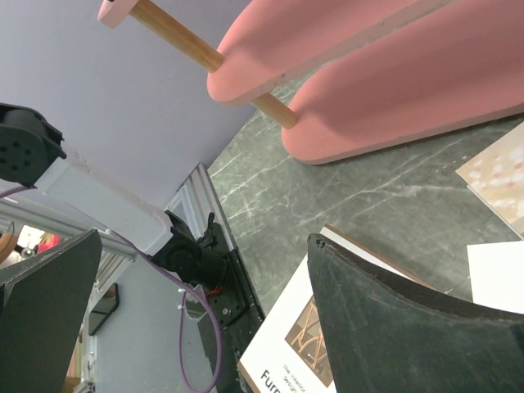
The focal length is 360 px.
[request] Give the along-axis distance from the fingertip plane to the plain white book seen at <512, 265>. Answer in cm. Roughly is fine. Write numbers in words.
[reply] four centimetres
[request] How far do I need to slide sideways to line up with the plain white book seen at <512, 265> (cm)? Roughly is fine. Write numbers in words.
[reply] right by twenty-one centimetres
